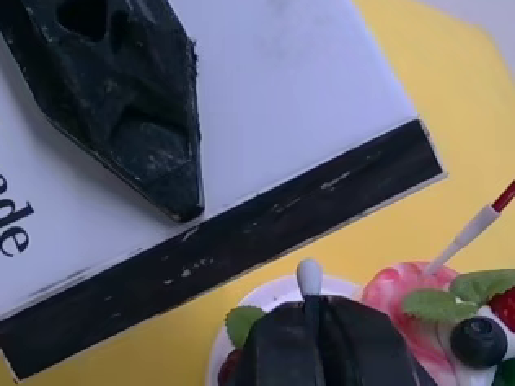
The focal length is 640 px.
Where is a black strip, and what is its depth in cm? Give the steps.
Location: (230, 248)
Opposite edges: (5, 354), (430, 147)
Span in the image = sqrt((430 - 5)^2 + (354 - 147)^2) = 473 px
True span: about 8.2 cm
Distance = focal length * true span / span in the image = 640 * 8.2 / 473 = 11.1 cm
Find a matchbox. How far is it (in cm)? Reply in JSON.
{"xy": [261, 77], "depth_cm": 11.3}
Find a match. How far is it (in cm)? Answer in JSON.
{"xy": [310, 279], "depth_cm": 11.0}
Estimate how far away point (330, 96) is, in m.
0.113
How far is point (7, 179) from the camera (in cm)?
11.1
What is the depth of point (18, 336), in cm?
10.7
